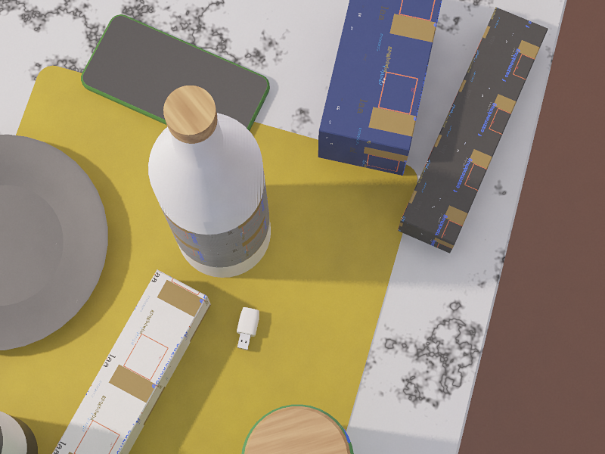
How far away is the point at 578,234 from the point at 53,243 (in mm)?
1050

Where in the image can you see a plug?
(247, 327)

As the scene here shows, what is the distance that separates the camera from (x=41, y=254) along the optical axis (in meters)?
1.01

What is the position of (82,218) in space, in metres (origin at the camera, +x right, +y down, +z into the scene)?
(-0.176, -0.007, 1.005)

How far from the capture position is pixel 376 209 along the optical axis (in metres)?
1.02

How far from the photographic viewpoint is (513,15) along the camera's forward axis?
3.343 ft

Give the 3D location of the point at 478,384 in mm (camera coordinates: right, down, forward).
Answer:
(254, 226, 1812)

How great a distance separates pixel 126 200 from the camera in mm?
1022

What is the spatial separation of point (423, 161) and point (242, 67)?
16.8 centimetres

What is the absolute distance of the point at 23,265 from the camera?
1.00 m

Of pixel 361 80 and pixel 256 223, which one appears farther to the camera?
pixel 361 80

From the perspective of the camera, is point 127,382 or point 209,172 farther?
point 127,382

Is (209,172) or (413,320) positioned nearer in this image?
(209,172)

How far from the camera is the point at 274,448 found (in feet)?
2.74

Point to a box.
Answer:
(378,83)

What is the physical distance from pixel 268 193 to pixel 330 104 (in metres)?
0.10

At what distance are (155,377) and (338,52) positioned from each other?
0.940ft

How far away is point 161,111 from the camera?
1031 mm

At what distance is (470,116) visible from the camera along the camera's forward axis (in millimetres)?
999
